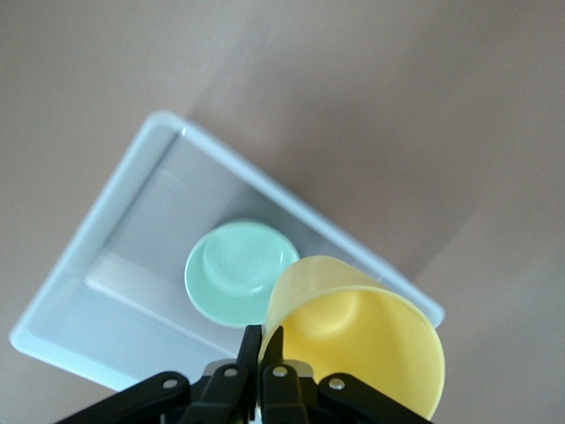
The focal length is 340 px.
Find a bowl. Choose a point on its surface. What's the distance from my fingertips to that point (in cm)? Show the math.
Where the fingertips would meet: at (263, 345), depth ≈ 16.4 cm
Bowl: at (234, 270), depth ≈ 40.0 cm
Ahead = object depth − fingertip depth = 40.0 − 16.4 = 23.6 cm
Right of the fingertips ≈ -4.9 cm
Down from the fingertips ≈ 0.2 cm
Straight-line distance = √(ahead² + right² + down²) = √(23.6² + (-4.9)² + 0.2²) = 24.1 cm
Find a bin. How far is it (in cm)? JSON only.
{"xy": [116, 221], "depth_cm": 37.3}
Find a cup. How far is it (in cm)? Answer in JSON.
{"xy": [362, 340], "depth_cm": 20.5}
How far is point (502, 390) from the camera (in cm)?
51.2
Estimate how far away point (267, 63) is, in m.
0.334
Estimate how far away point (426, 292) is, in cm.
44.3
